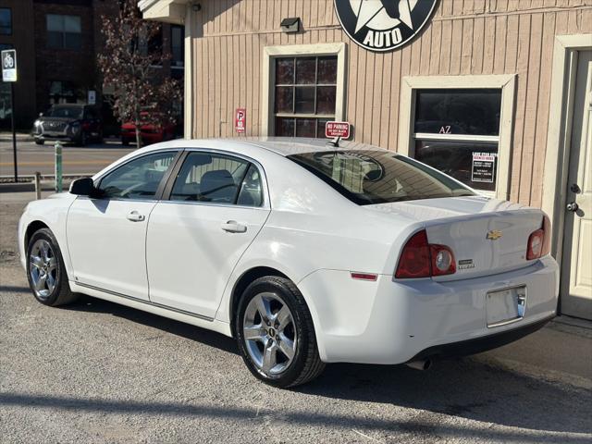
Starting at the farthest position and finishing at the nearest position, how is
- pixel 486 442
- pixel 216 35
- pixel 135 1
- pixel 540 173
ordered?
pixel 135 1
pixel 216 35
pixel 540 173
pixel 486 442

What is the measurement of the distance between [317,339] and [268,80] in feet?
16.9

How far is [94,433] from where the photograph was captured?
3.84 metres

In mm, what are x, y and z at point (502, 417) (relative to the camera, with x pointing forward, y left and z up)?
(4199, -1196, -1131)

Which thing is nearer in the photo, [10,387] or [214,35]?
[10,387]

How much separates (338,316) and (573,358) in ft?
7.42

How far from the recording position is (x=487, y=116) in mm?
6867

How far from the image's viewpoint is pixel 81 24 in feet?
128

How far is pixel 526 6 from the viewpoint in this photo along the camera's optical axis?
6.50 m

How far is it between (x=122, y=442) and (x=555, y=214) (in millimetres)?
4259

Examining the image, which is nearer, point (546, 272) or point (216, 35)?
point (546, 272)

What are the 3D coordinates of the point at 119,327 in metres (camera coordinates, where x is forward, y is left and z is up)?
(5.73, 1.39, -0.84)

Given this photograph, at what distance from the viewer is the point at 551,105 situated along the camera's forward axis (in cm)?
629

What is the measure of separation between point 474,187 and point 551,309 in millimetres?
2616

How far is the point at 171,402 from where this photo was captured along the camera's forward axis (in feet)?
14.0

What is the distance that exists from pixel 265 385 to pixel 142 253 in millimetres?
1399

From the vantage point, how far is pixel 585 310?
6.27 meters

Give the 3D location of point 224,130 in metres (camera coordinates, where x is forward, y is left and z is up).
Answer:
(9.34, 0.92, 1.17)

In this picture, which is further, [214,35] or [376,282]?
[214,35]

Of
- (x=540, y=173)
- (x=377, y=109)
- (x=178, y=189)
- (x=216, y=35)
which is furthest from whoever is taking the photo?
(x=216, y=35)

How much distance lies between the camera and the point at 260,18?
8.68 m

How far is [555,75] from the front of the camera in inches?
247

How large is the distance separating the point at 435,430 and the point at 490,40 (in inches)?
162
